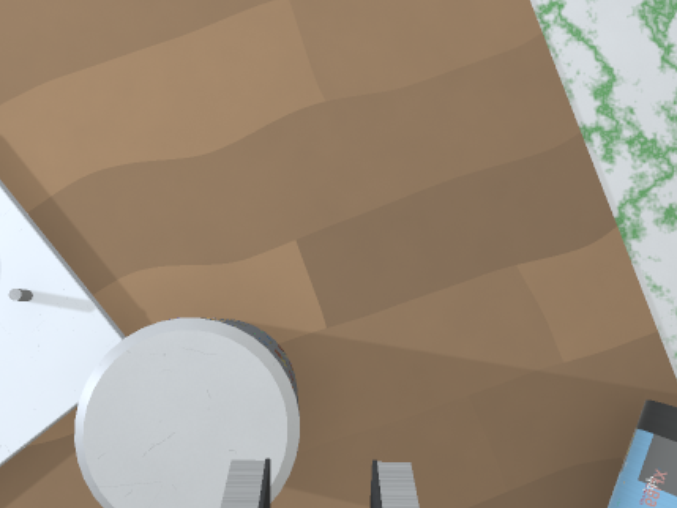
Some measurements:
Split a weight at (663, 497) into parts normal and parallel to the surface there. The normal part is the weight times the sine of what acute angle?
49°

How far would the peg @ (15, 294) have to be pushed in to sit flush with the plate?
13 millimetres

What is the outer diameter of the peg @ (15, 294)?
6 millimetres

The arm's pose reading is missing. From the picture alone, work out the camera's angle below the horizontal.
83°

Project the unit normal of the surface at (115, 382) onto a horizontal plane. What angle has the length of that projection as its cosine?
90°

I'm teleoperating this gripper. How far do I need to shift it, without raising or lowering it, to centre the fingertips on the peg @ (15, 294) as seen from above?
140 millimetres

